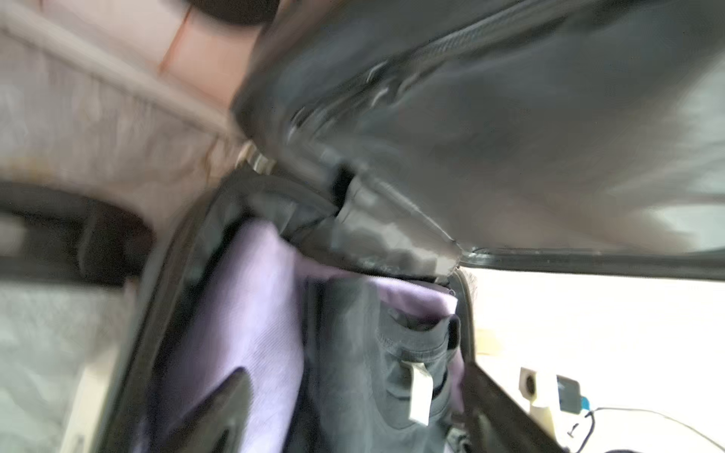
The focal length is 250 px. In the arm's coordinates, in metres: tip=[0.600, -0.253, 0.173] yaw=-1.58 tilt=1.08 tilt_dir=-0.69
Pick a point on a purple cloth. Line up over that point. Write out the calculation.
Purple cloth: at (242, 331)
Where the gripper would land: (272, 364)
Error right in the picture ≈ -0.020 m
Error up in the picture ≈ 0.016 m
Picture right, in the arm's axes = (cos(yaw), sin(yaw)) = (cos(-1.58), sin(-1.58)) = (-0.009, -1.000)
Picture up, in the arm's axes = (-sin(yaw), cos(yaw)) = (1.000, -0.009)
Move = error right · picture right + error up · picture up = -0.020 · (-0.009, -1.000) + 0.016 · (1.000, -0.009) = (0.016, 0.020) m
Target = tip + move = (0.600, -0.253) + (0.016, 0.020) = (0.616, -0.233) m
Distance to move = √(0.016² + 0.020²) = 0.026 m
Lined up before the move (within 0.02 m)? 0.026 ≥ 0.02, so no
